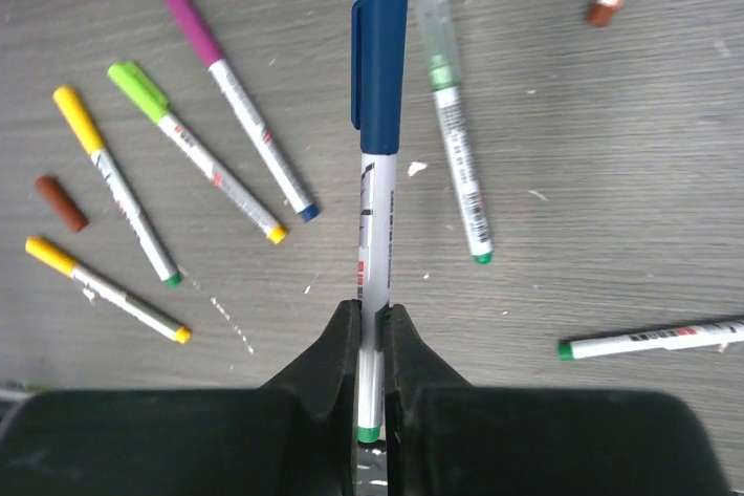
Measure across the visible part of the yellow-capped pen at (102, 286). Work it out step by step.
Actual span ≈ 14.5 cm
Edge pixels: (26, 240), (189, 338)
Span in the image = √((189 - 26)² + (338 - 240)²) = 190 px
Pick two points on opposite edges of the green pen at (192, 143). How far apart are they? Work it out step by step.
Actual span ≈ 14.0 cm
Edge pixels: (115, 64), (284, 236)
Span in the image = √((284 - 115)² + (236 - 64)²) = 241 px
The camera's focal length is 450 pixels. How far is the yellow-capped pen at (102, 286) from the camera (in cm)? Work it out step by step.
Distance = focal length × actual span / span in the image = 450 × 14.5 / 190 = 34.3 cm
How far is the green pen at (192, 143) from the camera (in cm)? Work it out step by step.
Distance = focal length × actual span / span in the image = 450 × 14.0 / 241 = 26.1 cm
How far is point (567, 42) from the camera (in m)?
0.205
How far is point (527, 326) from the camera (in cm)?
26.0
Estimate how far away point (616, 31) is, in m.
0.199
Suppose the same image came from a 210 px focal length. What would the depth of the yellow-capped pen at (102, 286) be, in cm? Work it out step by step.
Distance = focal length × actual span / span in the image = 210 × 14.5 / 190 = 16.0 cm
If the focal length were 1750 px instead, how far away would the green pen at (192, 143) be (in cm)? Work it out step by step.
Distance = focal length × actual span / span in the image = 1750 × 14.0 / 241 = 101.7 cm
